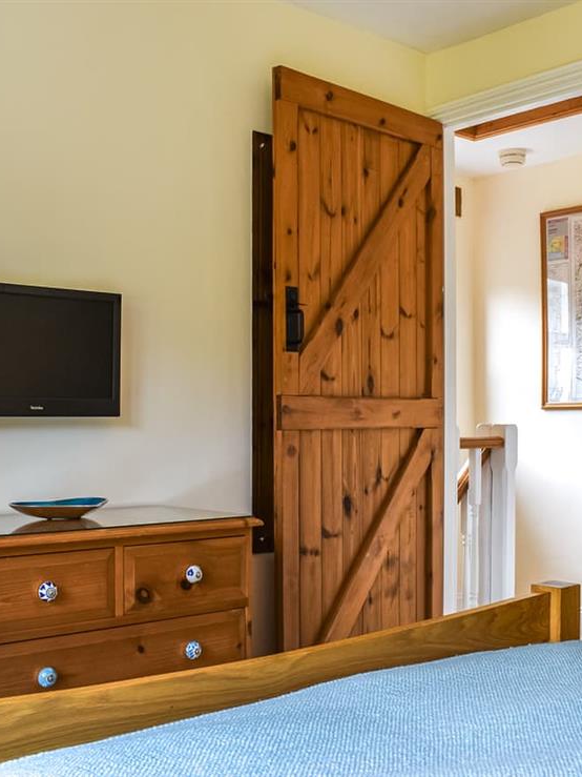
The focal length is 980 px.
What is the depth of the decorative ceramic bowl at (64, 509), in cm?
235.5
